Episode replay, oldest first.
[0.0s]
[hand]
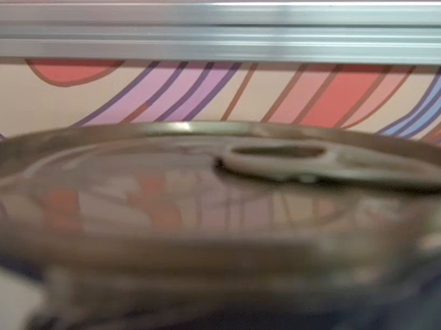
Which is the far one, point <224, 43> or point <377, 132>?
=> point <377, 132>
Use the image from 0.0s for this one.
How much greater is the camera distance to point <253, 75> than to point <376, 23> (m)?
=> about 0.058 metres
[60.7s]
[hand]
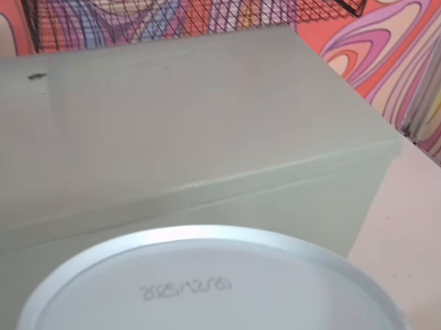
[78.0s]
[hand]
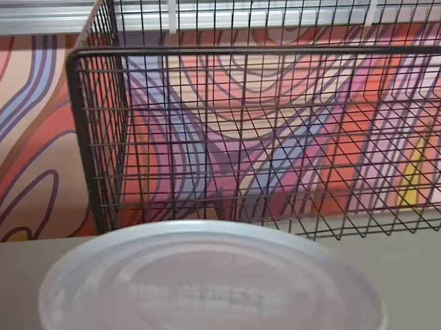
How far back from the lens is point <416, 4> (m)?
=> about 0.274 metres
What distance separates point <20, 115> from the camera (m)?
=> about 0.313 metres
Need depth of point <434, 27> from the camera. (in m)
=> about 0.337 metres
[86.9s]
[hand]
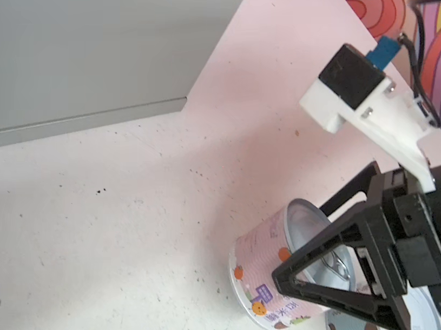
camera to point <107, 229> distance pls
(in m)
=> about 0.299 metres
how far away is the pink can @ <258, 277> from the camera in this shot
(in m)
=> about 0.263 metres
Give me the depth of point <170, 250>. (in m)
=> about 0.315 metres
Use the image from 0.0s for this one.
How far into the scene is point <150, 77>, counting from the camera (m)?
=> about 0.254 metres
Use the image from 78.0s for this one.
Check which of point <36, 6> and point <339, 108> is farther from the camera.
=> point <339, 108>
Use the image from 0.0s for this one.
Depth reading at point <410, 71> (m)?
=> about 0.238 metres
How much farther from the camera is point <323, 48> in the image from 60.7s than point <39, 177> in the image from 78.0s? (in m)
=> 0.342 metres
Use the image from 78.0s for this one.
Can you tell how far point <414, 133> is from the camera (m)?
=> about 0.395 metres
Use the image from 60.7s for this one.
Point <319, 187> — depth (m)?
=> about 0.296 metres
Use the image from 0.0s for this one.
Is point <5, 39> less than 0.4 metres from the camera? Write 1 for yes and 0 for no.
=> 1
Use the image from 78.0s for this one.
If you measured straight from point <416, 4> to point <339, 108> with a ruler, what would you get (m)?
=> about 0.113 metres
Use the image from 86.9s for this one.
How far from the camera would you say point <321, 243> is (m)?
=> about 0.221 metres
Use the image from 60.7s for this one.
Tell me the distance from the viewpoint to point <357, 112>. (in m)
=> about 0.310 metres
